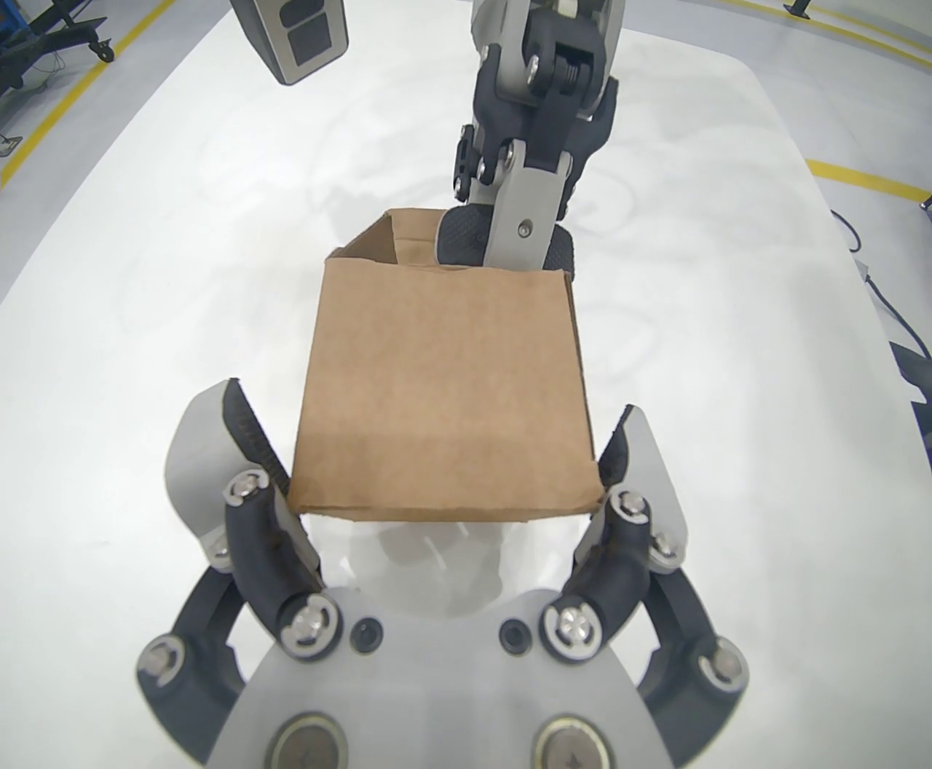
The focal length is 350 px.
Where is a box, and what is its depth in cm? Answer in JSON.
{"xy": [445, 393], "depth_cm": 9.8}
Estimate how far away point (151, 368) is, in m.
0.185
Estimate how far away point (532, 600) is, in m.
0.063
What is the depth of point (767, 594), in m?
0.156
